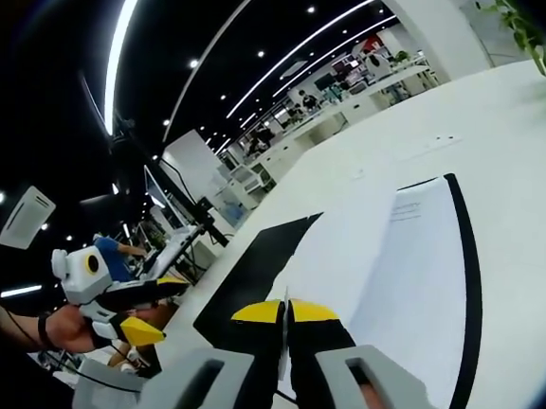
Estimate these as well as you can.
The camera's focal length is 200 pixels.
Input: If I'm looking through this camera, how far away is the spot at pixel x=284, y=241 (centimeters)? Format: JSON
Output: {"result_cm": 41.9}
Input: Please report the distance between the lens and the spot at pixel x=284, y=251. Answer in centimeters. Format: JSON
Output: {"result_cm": 38.4}
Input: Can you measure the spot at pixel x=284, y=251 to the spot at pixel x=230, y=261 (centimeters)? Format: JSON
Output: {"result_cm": 21.9}
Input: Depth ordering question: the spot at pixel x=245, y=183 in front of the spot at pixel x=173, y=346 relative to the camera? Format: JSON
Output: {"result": false}
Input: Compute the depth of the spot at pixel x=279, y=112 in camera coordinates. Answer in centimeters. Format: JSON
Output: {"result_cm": 545.8}
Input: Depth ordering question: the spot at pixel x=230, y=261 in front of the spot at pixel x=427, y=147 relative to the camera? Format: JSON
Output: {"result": false}
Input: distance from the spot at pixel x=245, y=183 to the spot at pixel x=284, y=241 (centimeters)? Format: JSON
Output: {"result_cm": 319.5}
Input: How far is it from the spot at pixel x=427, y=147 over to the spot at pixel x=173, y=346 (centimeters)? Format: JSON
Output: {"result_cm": 70.8}
